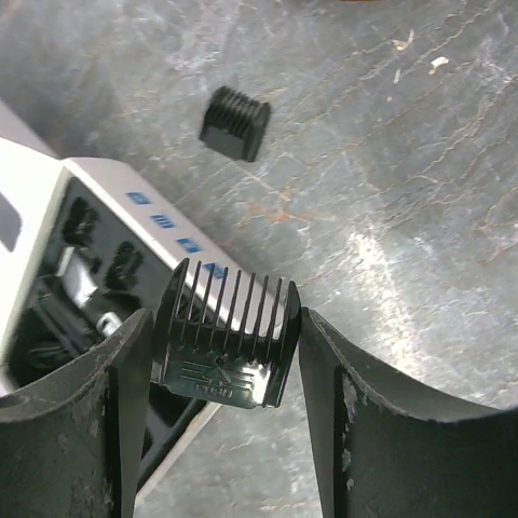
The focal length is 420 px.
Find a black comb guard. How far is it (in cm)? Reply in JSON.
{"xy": [234, 123], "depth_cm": 30.2}
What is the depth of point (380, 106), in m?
0.259
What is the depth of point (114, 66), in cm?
36.5
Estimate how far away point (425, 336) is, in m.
0.268
